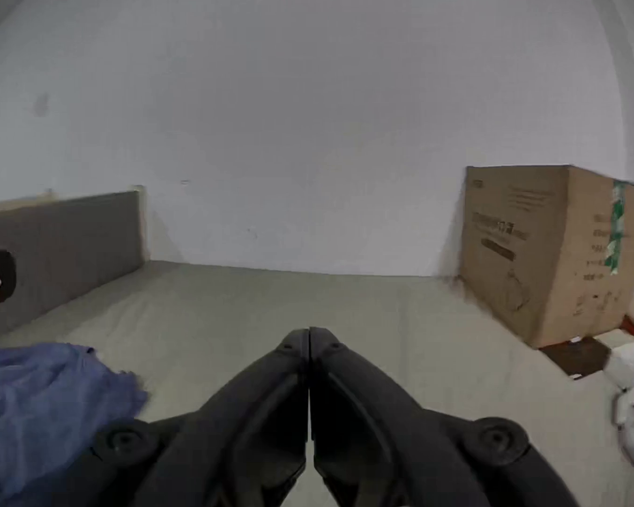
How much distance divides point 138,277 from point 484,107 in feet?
5.512

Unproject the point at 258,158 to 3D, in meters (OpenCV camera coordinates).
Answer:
(-0.241, -0.393, 1.037)

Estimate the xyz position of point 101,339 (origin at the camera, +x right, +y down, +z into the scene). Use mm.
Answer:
(-562, 246, 534)

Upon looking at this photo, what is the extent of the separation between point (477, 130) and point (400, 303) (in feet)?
2.695

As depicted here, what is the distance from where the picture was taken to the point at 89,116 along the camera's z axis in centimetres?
99.4

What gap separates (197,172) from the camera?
1065 mm

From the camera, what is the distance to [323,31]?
865mm

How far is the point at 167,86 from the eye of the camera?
3.125 ft

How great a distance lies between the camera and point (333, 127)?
0.987 meters

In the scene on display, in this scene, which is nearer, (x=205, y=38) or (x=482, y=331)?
(x=482, y=331)

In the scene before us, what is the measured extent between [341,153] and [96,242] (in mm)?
1057

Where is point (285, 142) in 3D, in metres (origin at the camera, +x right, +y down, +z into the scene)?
(-0.129, -0.452, 1.014)

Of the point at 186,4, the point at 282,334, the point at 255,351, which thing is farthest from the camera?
the point at 186,4

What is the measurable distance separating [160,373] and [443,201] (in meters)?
1.151

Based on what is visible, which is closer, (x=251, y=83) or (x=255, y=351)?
(x=255, y=351)

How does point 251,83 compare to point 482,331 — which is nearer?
point 482,331

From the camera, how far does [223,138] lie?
1.019m

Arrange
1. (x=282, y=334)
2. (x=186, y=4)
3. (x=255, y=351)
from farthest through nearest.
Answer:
(x=186, y=4)
(x=282, y=334)
(x=255, y=351)

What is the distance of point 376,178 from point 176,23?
1.258m

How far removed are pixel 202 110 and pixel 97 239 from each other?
0.710 metres

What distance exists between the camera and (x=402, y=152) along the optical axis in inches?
39.40

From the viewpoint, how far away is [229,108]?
980 mm

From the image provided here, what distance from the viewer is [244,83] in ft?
3.108
